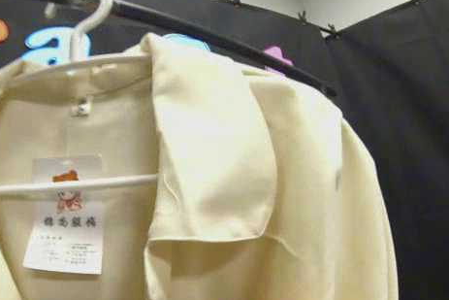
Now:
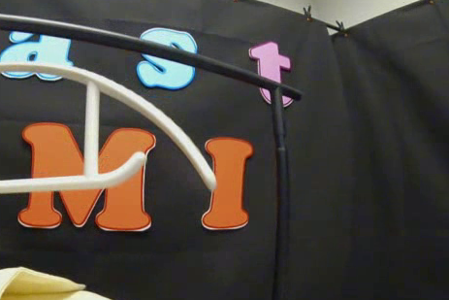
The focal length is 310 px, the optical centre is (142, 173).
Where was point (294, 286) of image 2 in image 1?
hidden
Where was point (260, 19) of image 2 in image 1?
[261, 24]
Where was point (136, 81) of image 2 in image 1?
hidden
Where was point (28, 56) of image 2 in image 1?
[48, 62]
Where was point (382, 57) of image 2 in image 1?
[374, 56]
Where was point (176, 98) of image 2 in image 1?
hidden
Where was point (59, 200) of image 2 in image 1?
hidden
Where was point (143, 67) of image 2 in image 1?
hidden
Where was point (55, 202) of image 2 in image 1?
hidden
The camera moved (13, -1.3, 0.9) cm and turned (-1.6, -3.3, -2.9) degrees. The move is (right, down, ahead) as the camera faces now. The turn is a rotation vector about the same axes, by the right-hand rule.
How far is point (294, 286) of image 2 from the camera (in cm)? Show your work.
Match in image 1: hidden, so can't triangulate
Depth by eye: about 100.5 cm
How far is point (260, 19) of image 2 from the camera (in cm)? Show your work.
Match in image 1: (261, 24)
Lens distortion: too large to triangulate
Depth by eye: about 108.6 cm
